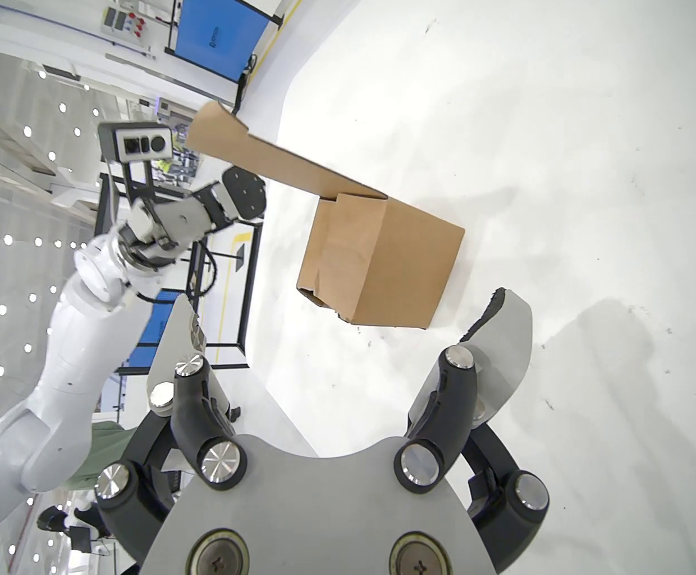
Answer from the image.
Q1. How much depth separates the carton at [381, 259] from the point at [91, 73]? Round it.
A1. ~281 cm

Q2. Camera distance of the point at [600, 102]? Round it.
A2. ~13 cm

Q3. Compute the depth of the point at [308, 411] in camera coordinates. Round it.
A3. ~34 cm

